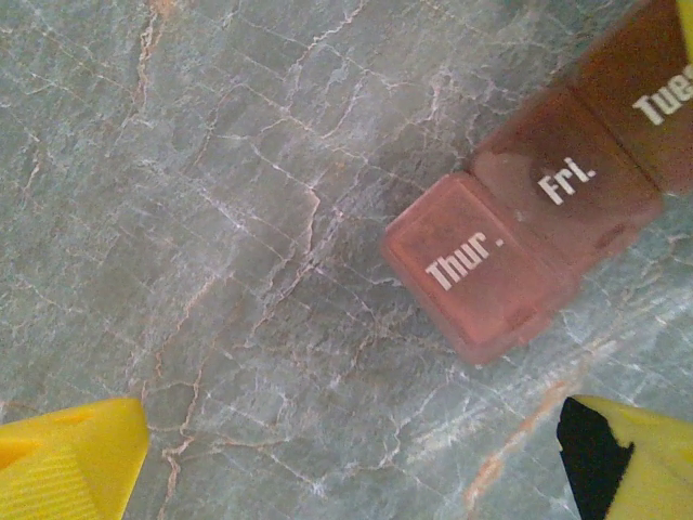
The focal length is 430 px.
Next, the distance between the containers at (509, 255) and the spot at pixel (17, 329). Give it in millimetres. 163
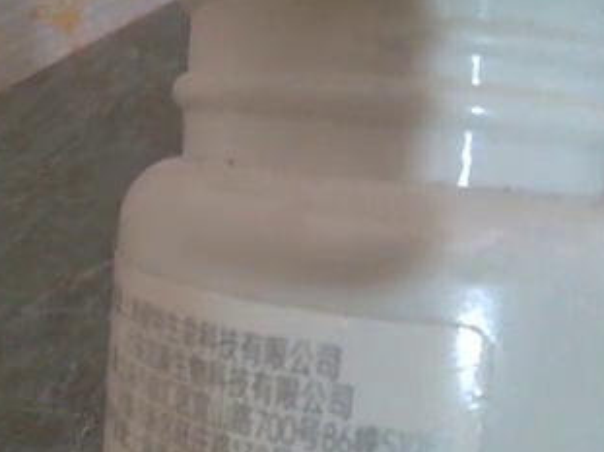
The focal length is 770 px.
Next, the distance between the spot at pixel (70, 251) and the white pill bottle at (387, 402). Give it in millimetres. 343
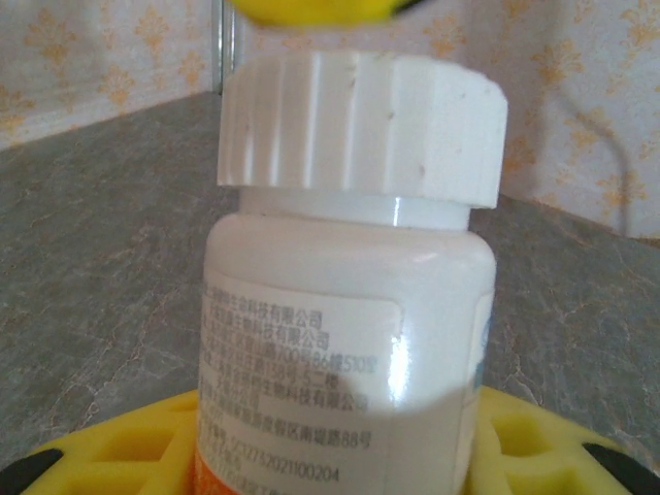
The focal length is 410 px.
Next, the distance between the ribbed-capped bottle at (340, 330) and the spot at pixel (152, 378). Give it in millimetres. 233
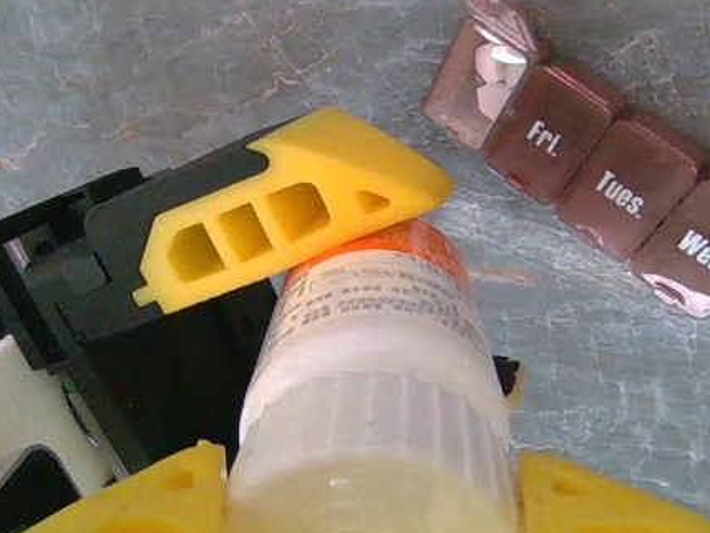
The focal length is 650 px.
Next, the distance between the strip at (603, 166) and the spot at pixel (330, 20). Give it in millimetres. 123
